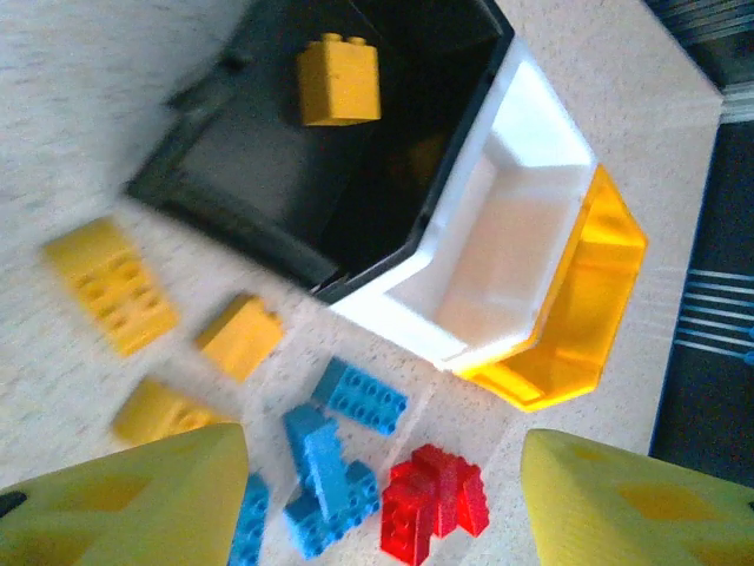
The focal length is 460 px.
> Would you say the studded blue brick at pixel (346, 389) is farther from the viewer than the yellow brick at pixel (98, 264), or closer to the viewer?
farther
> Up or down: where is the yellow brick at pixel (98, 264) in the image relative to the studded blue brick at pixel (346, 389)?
up
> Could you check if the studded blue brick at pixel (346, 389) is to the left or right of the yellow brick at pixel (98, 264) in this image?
right
